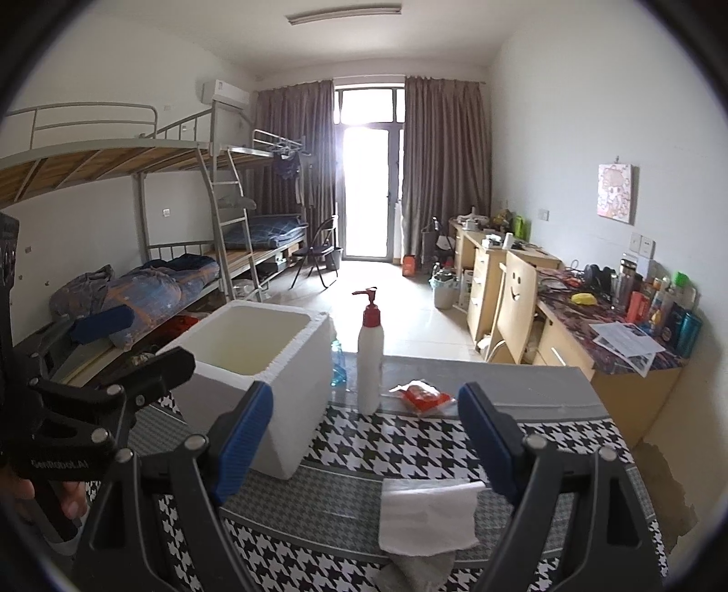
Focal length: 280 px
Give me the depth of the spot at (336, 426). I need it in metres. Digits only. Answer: 0.37
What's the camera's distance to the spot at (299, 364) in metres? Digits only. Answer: 0.28
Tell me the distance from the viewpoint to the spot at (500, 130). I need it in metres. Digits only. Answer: 2.40
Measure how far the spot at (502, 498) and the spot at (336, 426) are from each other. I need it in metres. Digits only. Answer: 0.25
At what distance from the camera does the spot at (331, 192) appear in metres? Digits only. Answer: 3.32
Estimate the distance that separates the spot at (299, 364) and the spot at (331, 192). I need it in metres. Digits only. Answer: 3.44
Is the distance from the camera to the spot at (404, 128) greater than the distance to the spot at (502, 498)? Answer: Yep
